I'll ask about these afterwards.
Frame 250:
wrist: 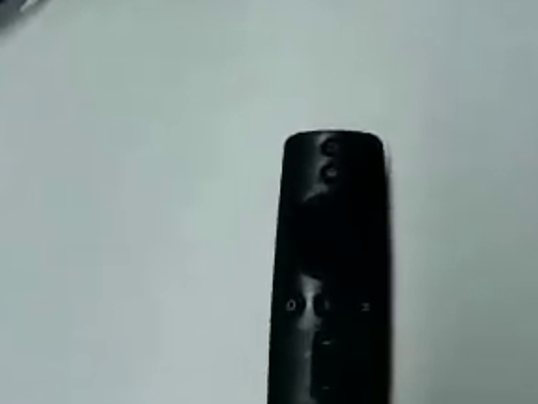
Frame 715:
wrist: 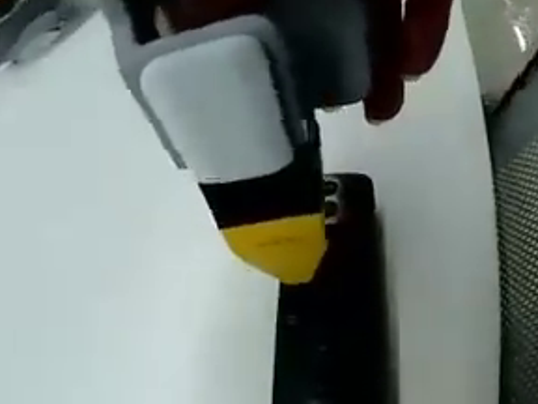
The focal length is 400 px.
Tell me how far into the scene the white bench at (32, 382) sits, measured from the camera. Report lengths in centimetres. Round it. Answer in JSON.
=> {"answer_cm": 14}
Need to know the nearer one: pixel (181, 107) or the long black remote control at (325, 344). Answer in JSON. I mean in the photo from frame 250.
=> {"answer": "long black remote control at (325, 344)"}
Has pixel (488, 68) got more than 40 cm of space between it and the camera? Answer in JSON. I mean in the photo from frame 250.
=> {"answer": false}
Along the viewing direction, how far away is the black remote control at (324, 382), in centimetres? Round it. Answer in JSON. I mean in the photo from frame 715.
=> {"answer_cm": 11}
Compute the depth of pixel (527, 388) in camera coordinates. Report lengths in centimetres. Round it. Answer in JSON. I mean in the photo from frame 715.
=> {"answer_cm": 11}
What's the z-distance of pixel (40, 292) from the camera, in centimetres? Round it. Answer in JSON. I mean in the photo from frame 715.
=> {"answer_cm": 17}
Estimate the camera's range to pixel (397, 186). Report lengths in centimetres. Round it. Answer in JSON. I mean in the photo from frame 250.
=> {"answer_cm": 16}
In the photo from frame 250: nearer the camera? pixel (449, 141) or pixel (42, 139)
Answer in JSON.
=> {"answer": "pixel (449, 141)"}
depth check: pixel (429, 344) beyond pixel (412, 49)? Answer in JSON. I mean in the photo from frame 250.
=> {"answer": false}
